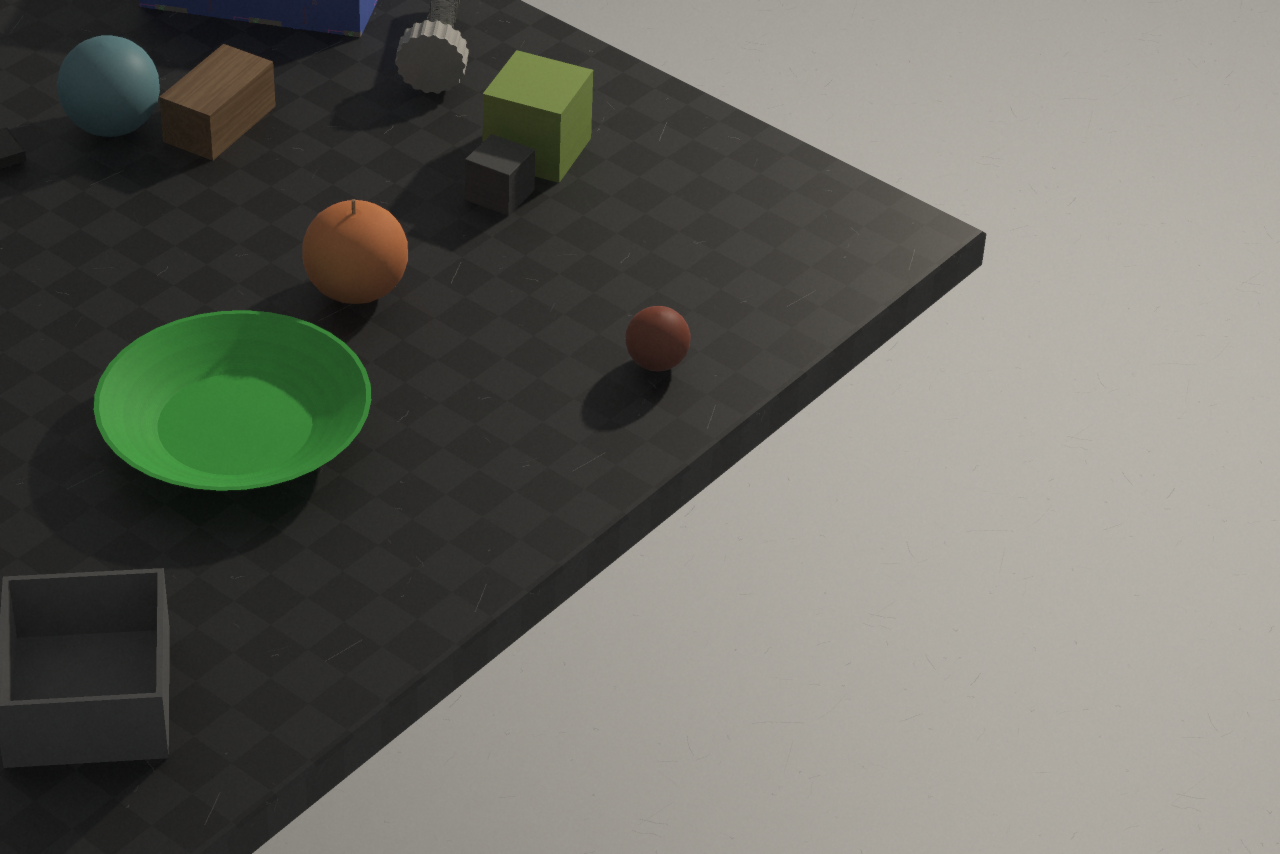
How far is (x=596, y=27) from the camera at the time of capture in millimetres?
3388

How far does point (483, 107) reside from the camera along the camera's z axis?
6.279 feet

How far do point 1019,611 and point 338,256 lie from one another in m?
1.087

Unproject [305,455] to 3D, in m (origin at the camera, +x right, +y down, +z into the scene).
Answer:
(-0.195, 0.017, 1.706)

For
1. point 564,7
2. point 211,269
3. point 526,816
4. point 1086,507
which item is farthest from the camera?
point 564,7

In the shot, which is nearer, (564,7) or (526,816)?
(526,816)

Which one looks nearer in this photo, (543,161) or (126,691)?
(126,691)

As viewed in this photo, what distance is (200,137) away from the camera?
75.83 inches

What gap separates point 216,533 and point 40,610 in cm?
12.4

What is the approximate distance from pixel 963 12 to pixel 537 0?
1.644 feet

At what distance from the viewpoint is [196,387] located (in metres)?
1.755

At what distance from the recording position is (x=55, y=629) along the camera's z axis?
1594 mm

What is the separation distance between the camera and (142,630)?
160.2cm

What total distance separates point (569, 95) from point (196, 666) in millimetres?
511

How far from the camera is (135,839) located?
1.495 metres

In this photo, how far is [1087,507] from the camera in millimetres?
2802

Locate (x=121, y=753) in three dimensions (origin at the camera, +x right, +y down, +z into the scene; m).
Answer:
(-0.271, 0.171, 1.531)
